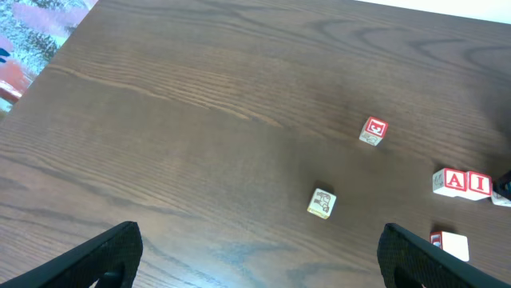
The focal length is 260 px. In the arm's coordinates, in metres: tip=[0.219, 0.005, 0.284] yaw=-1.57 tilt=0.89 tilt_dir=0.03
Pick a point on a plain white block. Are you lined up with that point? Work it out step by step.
Plain white block: at (451, 242)
Going straight down, the gripper lands at: (263, 256)
Gap right in the picture ≈ 0.244 m
Gap up in the picture ≈ 0.017 m
Picture right, in the arm's axes = (cos(yaw), sin(yaw)) = (cos(-1.57), sin(-1.57)) = (0.001, -1.000)
Picture up, in the arm's axes = (-sin(yaw), cos(yaw)) = (1.000, 0.001)
Move = gap right × picture right + gap up × picture up = 0.244 × (0.001, -1.000) + 0.017 × (1.000, 0.001) = (0.017, -0.244) m
Goal = tip + move = (0.219, 0.005) + (0.017, -0.244) = (0.236, -0.239) m
Length of the move = √(0.017² + (-0.244)²) = 0.245 m
Lined up (within 0.02 m)? 0.245 ≥ 0.02, so no
